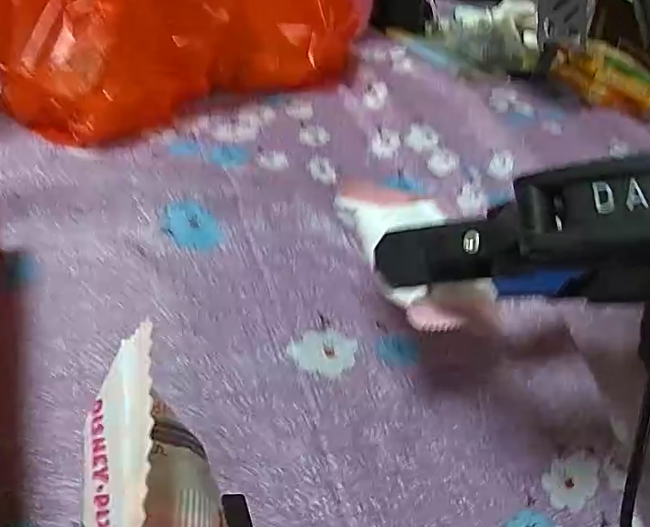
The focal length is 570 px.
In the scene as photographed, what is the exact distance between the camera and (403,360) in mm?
219

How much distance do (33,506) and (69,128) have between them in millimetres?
220

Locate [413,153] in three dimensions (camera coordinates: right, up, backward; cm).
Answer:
(5.4, 6.5, -33.2)

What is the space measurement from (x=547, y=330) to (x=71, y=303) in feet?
0.688

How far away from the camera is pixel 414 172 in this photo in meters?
0.324

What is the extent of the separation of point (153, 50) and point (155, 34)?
1.0 centimetres

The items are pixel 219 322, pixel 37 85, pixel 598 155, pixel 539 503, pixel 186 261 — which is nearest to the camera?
pixel 539 503

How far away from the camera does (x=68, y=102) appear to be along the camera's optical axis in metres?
0.280

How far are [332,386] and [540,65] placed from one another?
1.543 feet

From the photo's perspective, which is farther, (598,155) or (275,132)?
(598,155)

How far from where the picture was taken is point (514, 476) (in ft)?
0.617

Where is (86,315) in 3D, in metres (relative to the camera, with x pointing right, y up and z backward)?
(-0.090, -0.019, -0.201)

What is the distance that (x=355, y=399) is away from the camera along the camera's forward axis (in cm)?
19.9

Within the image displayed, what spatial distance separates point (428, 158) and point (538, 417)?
0.168 m

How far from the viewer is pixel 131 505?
0.069 metres

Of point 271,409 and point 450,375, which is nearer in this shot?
point 271,409

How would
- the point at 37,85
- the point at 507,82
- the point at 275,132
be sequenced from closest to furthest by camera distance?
1. the point at 37,85
2. the point at 275,132
3. the point at 507,82

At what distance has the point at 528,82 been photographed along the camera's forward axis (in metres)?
0.532

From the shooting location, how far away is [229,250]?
246 millimetres

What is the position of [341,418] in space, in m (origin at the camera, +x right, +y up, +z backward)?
(0.007, -0.053, -0.191)

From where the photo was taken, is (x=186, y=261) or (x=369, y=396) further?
(x=186, y=261)

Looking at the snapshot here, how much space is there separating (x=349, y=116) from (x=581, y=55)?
0.342 meters

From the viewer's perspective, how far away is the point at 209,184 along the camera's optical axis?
0.912ft
